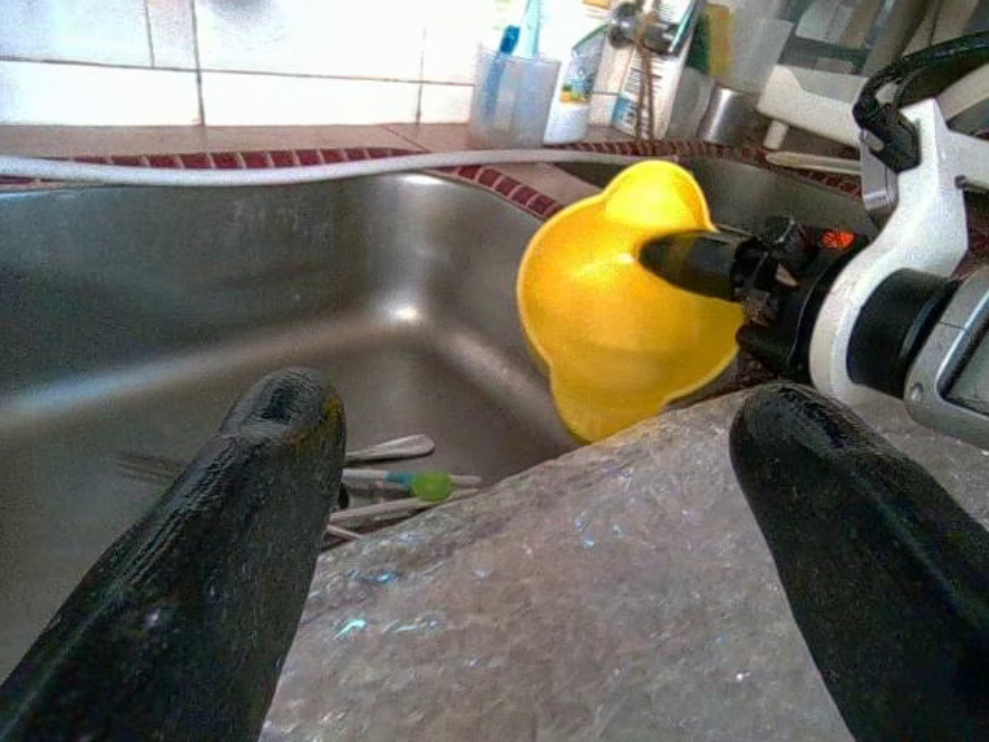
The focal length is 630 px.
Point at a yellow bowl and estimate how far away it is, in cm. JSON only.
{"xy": [611, 317], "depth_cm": 32.3}
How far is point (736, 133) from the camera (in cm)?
78.9
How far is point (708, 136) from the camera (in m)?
0.780
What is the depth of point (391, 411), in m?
0.459
